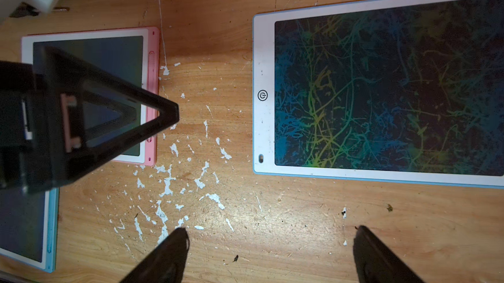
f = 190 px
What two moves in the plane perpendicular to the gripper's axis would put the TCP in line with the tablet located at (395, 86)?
0.134 metres to the right, 0.031 metres up

